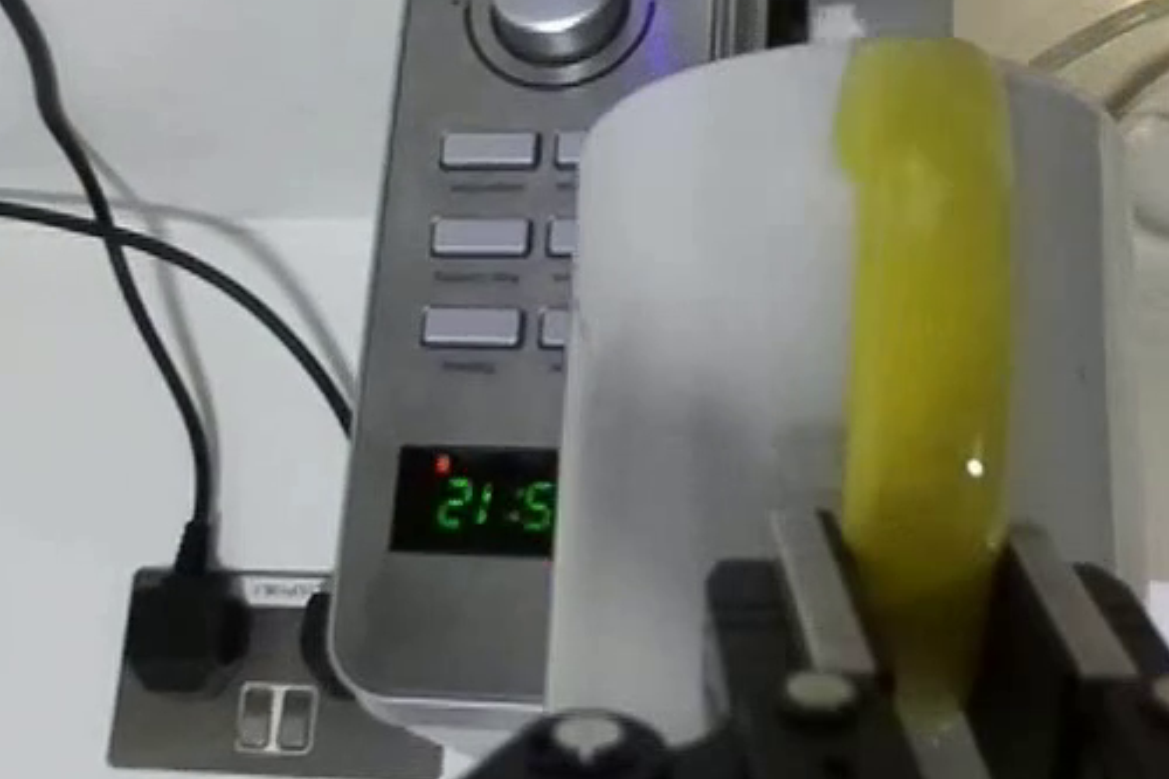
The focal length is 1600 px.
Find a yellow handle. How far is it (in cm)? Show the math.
Location: (924, 118)
Opposite edges: (922, 40), (930, 704)
Apparent span = √((930 − 922)² + (704 − 40)²) = 664 px
True span ≈ 7.0 cm
Depth = focal length × true span / apparent span = 1600 × 7.0 / 664 = 16.9 cm
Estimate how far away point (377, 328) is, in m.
0.36
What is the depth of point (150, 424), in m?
0.71
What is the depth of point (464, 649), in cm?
33.5
